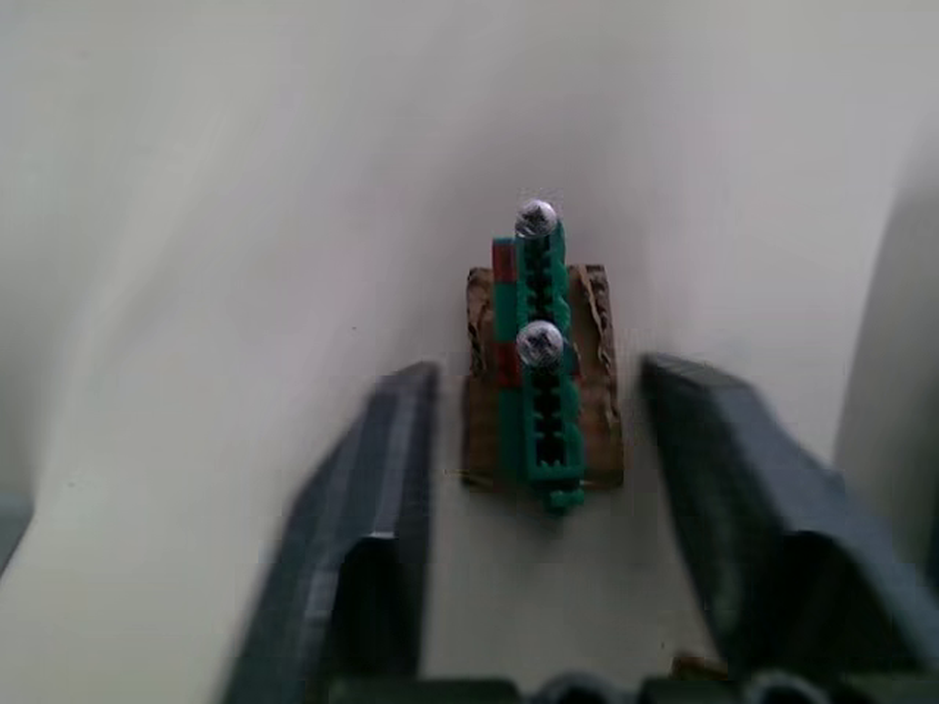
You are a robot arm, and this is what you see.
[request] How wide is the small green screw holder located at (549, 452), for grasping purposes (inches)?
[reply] 0.5in.
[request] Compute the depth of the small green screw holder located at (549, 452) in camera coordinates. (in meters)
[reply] 0.084m.
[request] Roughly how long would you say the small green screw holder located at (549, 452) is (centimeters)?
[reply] 4.7cm.
